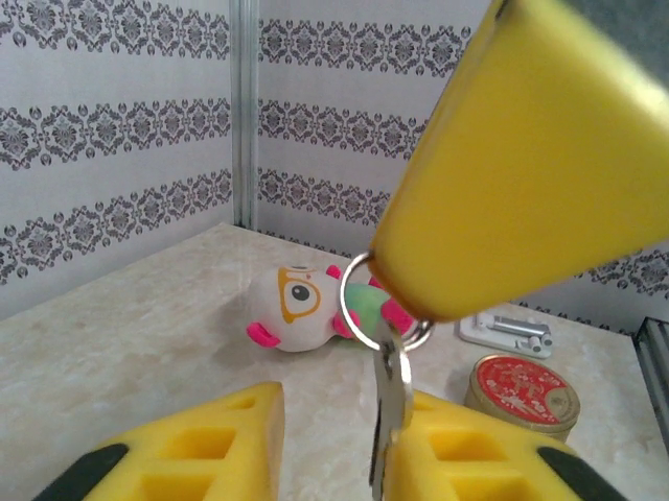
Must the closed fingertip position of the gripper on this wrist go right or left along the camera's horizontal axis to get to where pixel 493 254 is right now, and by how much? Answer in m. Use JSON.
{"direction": "right", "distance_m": 0.020}

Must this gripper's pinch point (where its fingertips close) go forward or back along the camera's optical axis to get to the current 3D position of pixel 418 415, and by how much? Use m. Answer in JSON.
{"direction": "back", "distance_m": 0.018}

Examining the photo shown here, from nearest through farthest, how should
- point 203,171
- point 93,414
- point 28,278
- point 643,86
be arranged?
point 643,86, point 93,414, point 28,278, point 203,171

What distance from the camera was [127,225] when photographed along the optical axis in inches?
25.26

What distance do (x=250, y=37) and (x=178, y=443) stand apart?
79.3cm

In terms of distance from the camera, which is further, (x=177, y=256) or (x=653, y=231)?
(x=177, y=256)

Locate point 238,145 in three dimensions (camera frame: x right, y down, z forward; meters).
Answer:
(-0.176, -0.215, 0.815)

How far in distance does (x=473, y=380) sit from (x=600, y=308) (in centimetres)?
35.8

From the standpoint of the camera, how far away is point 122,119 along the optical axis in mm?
591

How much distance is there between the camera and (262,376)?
1.442ft

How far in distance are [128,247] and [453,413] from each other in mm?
672

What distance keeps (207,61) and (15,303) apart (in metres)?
0.47

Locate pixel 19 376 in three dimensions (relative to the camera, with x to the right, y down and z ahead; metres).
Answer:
(-0.312, 0.124, 0.411)

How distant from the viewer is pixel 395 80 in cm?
65.7

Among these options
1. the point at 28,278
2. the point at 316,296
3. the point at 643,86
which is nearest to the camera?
the point at 643,86

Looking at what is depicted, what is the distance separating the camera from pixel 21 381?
406mm

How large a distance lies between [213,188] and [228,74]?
212 mm

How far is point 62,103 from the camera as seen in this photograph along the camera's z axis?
0.51 meters

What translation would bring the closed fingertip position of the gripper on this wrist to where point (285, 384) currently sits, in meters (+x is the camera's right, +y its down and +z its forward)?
(-0.045, 0.103, 0.337)

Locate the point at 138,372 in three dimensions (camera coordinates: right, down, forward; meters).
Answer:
(-0.199, 0.125, 0.431)

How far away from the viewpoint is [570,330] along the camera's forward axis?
22.05 inches

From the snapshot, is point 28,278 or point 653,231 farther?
point 28,278

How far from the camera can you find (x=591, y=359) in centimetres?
50.4

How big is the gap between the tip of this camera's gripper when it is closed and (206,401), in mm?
360

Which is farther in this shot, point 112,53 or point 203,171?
point 203,171

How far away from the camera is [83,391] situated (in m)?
0.40

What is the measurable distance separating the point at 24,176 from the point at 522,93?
23.58 inches
